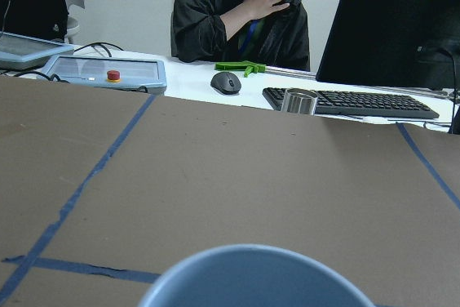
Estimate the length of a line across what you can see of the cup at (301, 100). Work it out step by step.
True span ≈ 5.5 cm
Endpoints: (283, 98), (315, 103)
Apparent span = sqrt((315 - 283)^2 + (103 - 98)^2) = 32 px
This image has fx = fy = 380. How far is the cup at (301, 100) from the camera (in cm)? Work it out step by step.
Depth = focal length * true span / apparent span = 380 * 5.5 / 32 = 65.3 cm
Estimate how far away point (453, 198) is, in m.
0.432
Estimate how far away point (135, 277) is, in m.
0.280
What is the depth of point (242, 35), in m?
1.248
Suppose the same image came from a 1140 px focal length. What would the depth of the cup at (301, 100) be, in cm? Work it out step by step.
Depth = focal length * true span / apparent span = 1140 * 5.5 / 32 = 195.9 cm
